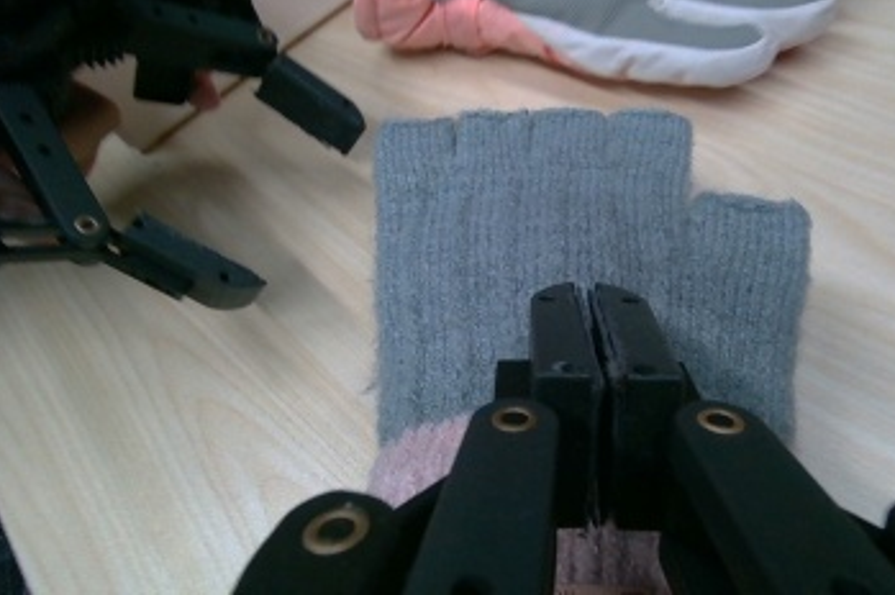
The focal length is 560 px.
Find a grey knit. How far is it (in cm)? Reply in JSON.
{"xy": [534, 201], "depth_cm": 15.2}
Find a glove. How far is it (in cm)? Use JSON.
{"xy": [673, 32], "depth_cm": 21.5}
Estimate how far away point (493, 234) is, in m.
0.15
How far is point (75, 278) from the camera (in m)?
0.24
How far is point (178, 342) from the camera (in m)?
0.21
